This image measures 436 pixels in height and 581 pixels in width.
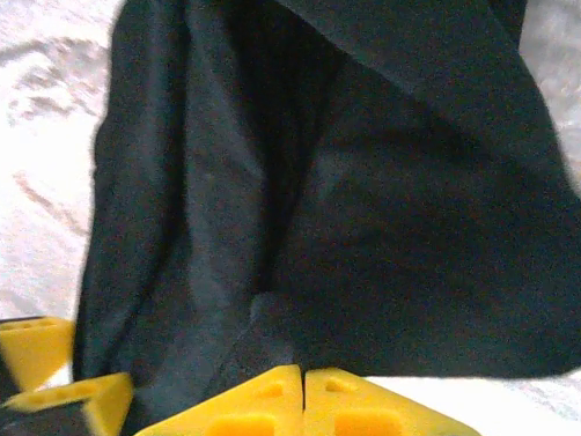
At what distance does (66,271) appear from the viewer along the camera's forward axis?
362 millimetres

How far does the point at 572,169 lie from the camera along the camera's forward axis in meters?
0.170

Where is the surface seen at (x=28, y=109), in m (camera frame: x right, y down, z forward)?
(-0.225, -0.093, 0.388)

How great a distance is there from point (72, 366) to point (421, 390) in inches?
9.99

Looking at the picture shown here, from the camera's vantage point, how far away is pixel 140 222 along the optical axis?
0.260 m

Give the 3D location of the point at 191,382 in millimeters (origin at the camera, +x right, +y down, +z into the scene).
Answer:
(-53, 89, 245)

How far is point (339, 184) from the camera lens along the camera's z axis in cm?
19.0

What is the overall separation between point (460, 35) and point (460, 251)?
7.8cm

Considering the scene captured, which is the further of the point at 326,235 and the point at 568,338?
the point at 326,235

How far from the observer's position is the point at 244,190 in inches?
7.78

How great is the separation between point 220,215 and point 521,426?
15.5 cm

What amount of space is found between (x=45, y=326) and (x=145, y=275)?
11.9cm

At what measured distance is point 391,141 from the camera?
0.603 feet

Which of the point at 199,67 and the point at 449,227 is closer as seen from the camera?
the point at 449,227

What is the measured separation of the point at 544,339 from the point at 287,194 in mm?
117

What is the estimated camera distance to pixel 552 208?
0.163 metres

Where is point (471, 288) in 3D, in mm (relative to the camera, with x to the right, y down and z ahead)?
(66, 26, 162)

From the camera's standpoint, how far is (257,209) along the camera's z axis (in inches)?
7.76

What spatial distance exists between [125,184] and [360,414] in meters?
0.239

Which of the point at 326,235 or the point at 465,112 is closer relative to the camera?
the point at 465,112

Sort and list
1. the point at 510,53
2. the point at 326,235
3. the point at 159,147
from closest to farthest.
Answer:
the point at 510,53 < the point at 326,235 < the point at 159,147

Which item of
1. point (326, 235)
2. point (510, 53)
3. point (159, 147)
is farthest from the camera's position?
point (159, 147)

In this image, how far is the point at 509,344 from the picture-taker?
0.158 meters
